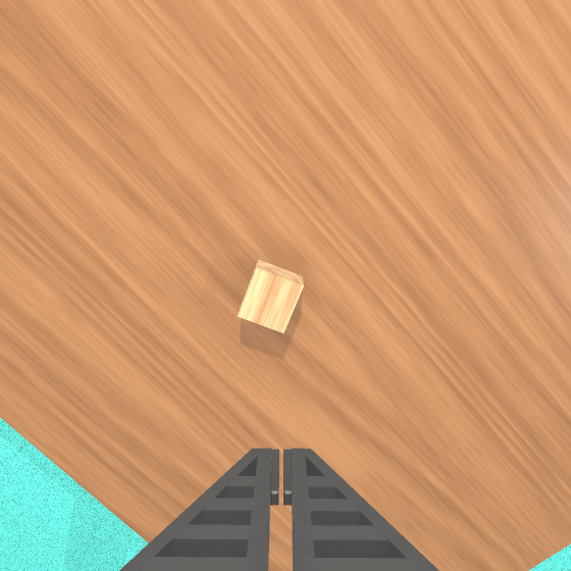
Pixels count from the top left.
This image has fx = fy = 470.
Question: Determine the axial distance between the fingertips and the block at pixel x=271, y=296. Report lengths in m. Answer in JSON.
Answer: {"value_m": 0.133}

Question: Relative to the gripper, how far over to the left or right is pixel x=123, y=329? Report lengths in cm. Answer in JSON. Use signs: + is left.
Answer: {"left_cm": 9.3}

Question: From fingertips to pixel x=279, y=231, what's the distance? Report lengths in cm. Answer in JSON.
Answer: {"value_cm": 15.7}

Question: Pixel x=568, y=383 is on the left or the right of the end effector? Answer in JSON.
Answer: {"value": "right"}

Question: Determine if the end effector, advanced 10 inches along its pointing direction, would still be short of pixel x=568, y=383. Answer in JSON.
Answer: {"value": false}

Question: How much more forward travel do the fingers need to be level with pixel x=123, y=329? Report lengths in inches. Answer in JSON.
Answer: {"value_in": 6.0}

